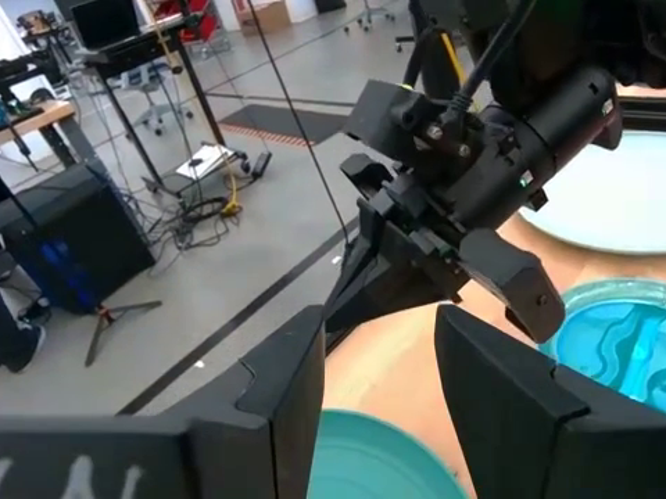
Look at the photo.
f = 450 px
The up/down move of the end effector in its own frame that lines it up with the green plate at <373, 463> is 213 mm down.
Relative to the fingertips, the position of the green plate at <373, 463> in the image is lower.
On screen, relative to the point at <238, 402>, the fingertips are higher.
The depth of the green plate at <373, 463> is 344 mm.
